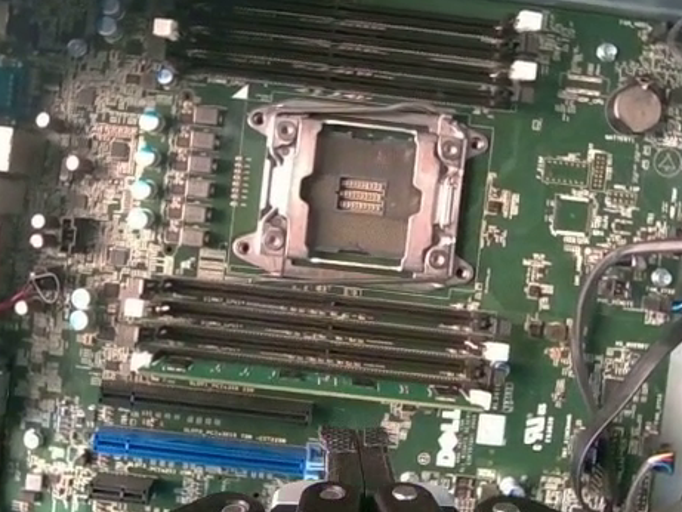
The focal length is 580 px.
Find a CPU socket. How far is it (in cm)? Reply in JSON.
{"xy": [361, 182], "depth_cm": 25.2}
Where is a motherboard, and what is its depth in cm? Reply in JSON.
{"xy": [324, 204], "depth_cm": 25.1}
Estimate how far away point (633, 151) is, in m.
0.26
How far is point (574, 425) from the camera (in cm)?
25.5
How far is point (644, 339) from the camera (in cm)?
25.4
